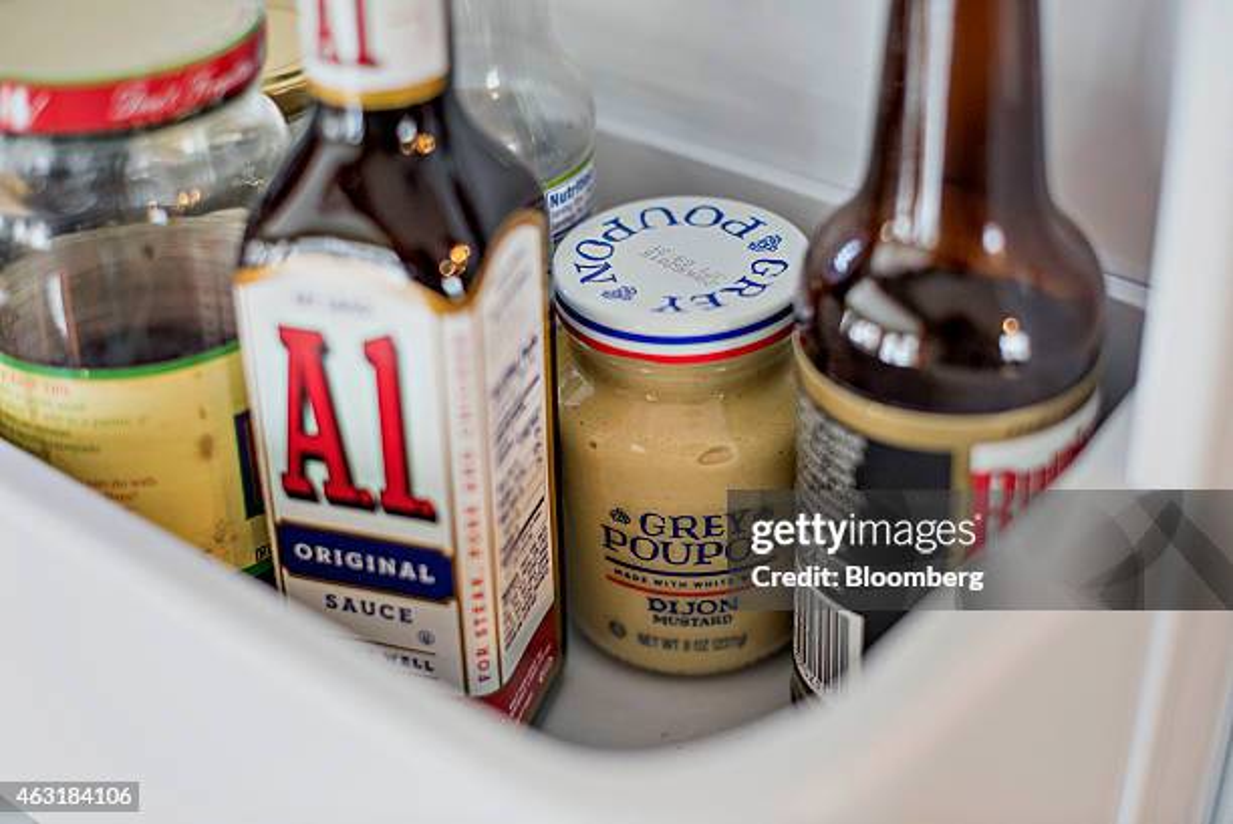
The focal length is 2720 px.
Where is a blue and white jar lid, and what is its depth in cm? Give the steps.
Position in the image: (679, 281)
Opposite edges: (555, 287), (798, 272)
Size in pixels = √((798 - 555)² + (287 - 272)²) = 243 px
Actual size ≈ 5.9 cm
Depth = focal length × actual size / size in pixels = 2720 × 5.9 / 243 = 66.0 cm
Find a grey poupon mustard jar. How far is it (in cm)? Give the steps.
Position in the image: (675, 424)
Opposite edges: (663, 669), (683, 198)
Size in pixels = √((683 - 663)² + (669 - 198)²) = 471 px
Actual size ≈ 11.4 cm
Depth = focal length × actual size / size in pixels = 2720 × 11.4 / 471 = 65.8 cm
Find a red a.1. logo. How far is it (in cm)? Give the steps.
Position in the image: (331, 434)
Opposite edges: (295, 329), (391, 514)
Size in pixels = √((391 - 295)² + (514 - 329)²) = 208 px
Actual size ≈ 4.5 cm
Depth = focal length × actual size / size in pixels = 2720 × 4.5 / 208 = 58.8 cm
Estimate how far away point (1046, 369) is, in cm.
58.6
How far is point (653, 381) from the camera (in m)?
0.649
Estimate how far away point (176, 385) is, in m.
0.603
